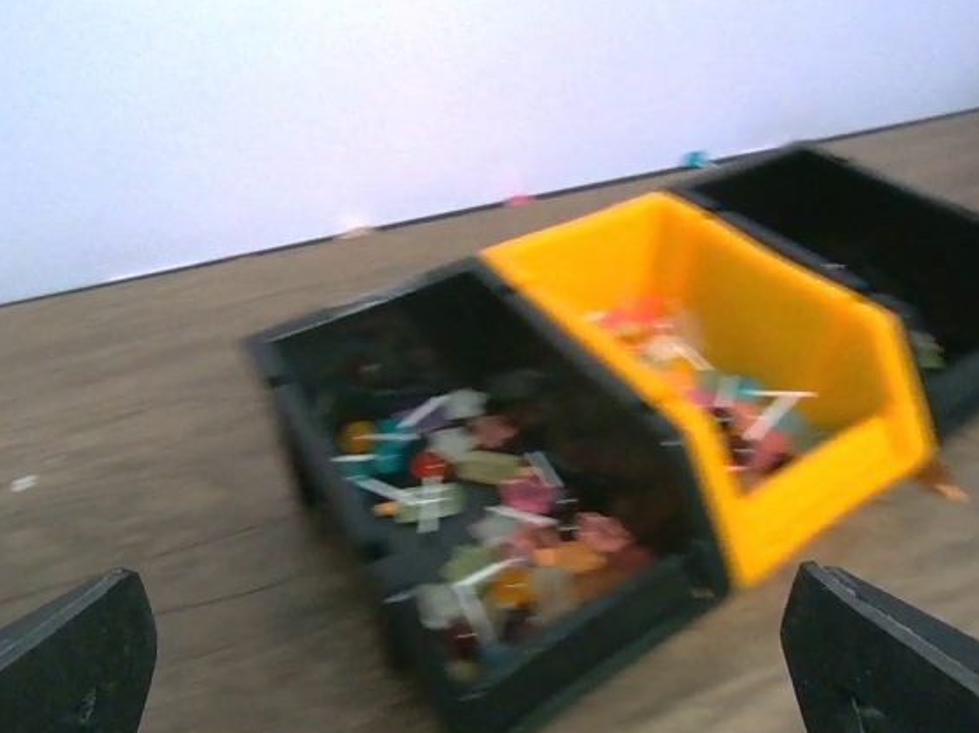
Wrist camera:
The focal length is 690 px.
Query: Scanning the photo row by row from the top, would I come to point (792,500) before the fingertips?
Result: Yes
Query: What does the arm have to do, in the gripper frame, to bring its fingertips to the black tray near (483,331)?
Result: 8 millimetres right / 56 millimetres down / 239 millimetres forward
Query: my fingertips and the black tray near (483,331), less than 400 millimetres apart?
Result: Yes
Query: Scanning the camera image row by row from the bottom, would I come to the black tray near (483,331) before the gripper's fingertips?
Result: No
